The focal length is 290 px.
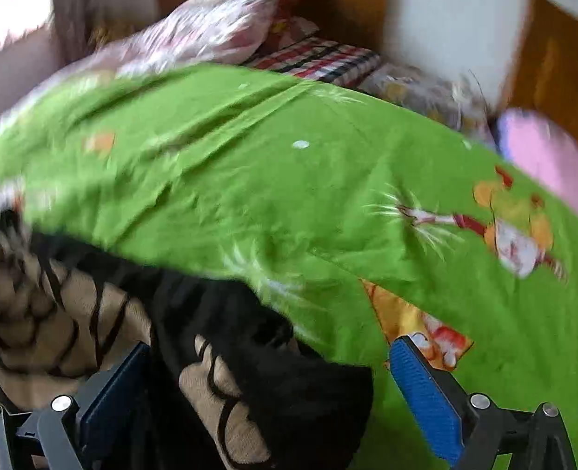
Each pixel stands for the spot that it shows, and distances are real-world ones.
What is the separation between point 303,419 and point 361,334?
6.5cm

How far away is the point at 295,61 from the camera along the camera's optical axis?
3.046 ft

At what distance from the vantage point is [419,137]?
0.832ft

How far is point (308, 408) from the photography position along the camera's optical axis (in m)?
0.072

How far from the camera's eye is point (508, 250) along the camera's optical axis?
169 millimetres

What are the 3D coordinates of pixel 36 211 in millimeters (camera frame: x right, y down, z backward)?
(-209, -26, -171)

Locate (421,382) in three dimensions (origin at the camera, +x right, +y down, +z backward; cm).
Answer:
(4.6, 4.8, -8.0)

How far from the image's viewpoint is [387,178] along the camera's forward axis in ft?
0.672

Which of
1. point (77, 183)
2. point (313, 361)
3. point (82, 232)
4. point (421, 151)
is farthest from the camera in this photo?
point (421, 151)

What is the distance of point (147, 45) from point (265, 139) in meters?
1.274

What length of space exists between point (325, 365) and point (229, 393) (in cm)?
3.2

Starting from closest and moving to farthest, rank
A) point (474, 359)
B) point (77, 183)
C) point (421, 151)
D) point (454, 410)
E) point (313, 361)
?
1. point (454, 410)
2. point (313, 361)
3. point (474, 359)
4. point (77, 183)
5. point (421, 151)

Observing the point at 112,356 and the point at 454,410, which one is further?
the point at 112,356

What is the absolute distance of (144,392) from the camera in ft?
0.288

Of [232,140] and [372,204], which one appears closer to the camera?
[372,204]

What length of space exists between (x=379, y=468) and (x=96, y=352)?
5.30 inches

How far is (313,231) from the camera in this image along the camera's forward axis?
0.547 feet

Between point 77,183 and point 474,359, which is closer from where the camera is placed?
point 474,359

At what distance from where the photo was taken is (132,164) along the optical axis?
0.666 ft

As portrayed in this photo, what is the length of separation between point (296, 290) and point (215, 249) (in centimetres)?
5.1

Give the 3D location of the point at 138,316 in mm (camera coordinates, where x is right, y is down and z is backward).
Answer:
(-60, 32, -100)

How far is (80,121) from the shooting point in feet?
0.899

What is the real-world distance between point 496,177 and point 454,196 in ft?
0.282
